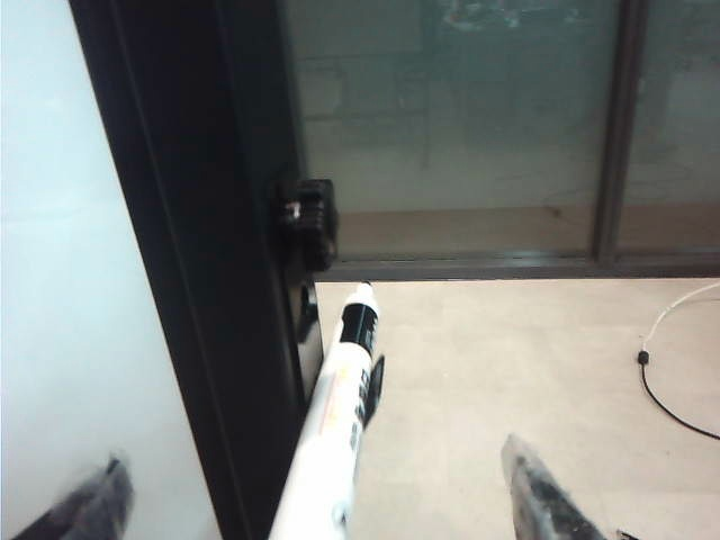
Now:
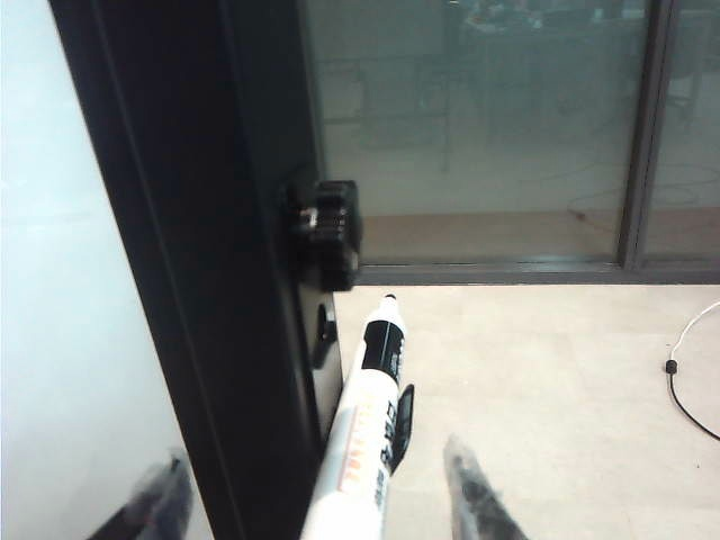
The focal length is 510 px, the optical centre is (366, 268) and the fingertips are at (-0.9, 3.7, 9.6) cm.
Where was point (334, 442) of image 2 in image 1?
[316, 401]
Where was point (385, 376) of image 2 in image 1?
[359, 348]
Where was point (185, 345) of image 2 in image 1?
[190, 319]
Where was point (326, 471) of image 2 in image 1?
[310, 423]
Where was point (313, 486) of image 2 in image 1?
[299, 439]
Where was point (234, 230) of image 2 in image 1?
[233, 219]
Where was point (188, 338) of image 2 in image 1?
[193, 312]
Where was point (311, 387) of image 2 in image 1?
[296, 359]
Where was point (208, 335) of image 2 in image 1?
[210, 310]
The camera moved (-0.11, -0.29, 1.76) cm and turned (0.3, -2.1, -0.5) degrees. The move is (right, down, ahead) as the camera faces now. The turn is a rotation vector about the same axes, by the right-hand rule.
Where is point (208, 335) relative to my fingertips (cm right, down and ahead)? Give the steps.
Match in image 1: (210, 310)
Lens distortion: small
With the camera's turn undone = (210, 310) rotated by (-0.3, 2.1, 0.5) degrees = (230, 311)
Parallax in y = 311 - 335 = -24 px
Pixels from centre = 311 - 268 = 43 px
Depth = (focal length * move down - pixels from centre * move ahead) / parallax = (510 * (-0.29) - 43 * 1.76) / (-24) = (-147.9 - 75.68) / (-24) = -223.58 / (-24) = 9.3 cm
Right of the camera = (x - centre x) * depth / focal length = (208 - 366) * 9.3 / 510 = -2.9 cm
Down from the camera = (y - centre y) * depth / focal length = (335 - 268) * 9.3 / 510 = 1.2 cm
From the fingertips = (right, down, depth) - fingertips = (-2.9, 1.2, 9.3) - (-0.9, 3.7, 9.6) = (-2.0, -2.5, -0.3) cm
Is that point where the fingertips would close? no
